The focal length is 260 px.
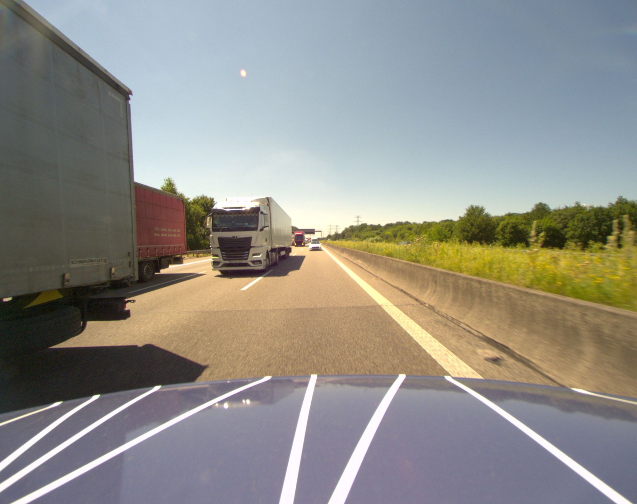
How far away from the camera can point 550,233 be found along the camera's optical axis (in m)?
70.1

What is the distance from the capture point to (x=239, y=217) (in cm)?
1391

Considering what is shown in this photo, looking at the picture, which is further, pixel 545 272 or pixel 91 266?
pixel 545 272

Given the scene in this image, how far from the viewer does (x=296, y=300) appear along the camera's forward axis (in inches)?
285

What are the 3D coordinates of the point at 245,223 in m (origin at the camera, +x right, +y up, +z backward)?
(-3.97, 1.53, -14.05)

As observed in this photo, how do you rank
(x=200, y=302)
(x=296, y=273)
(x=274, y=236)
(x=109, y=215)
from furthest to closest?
(x=274, y=236)
(x=296, y=273)
(x=200, y=302)
(x=109, y=215)

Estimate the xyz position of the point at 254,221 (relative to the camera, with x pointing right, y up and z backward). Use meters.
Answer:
(-3.18, 1.53, -12.84)

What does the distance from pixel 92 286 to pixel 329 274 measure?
361 inches

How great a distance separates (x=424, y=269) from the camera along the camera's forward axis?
670 centimetres

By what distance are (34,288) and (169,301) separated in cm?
537

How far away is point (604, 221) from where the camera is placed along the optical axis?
60605 millimetres

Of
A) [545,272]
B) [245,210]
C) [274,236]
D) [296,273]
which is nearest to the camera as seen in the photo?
[545,272]

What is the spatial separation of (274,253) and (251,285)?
6.02 meters

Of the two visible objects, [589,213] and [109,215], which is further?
[589,213]

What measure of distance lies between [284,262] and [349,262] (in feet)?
18.5

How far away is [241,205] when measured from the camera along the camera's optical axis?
485 inches

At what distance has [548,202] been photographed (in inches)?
3095

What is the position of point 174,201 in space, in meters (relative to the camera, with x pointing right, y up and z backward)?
(-7.27, 2.52, -12.98)

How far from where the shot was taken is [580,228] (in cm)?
6315

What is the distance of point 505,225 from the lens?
74.1 meters

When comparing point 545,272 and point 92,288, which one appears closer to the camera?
point 92,288

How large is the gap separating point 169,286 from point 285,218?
41.4ft

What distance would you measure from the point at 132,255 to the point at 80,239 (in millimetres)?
921
